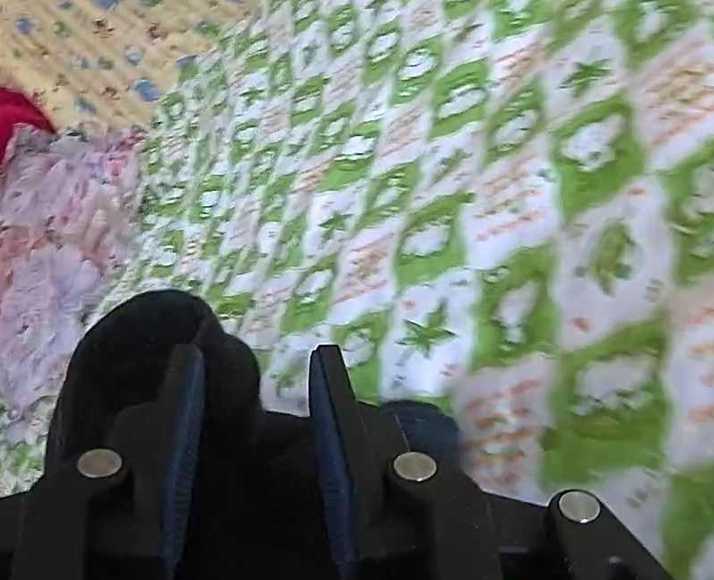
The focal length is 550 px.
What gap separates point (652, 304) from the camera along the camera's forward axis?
5.51 inches

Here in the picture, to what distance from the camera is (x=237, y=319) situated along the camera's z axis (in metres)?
0.339

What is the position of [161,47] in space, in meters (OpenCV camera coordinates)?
(-0.228, -0.291, 0.585)

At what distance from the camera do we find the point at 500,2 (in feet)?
0.921

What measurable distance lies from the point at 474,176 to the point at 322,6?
0.268 metres

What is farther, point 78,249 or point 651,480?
point 78,249

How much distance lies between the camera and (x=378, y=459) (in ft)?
0.276

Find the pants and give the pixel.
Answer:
(160, 336)

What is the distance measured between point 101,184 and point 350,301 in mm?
518

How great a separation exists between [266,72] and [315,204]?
20.6 centimetres

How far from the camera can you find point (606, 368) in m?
0.143

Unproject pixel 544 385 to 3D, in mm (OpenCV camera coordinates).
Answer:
(57, 30, 160)

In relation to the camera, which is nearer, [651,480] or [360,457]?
[360,457]

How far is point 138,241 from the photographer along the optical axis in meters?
0.602

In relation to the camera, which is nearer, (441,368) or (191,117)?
(441,368)

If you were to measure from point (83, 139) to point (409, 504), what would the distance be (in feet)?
2.487

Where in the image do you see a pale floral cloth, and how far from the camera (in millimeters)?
(52, 255), 624 millimeters

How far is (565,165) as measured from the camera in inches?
7.78

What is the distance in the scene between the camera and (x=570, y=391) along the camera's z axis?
15.0 centimetres
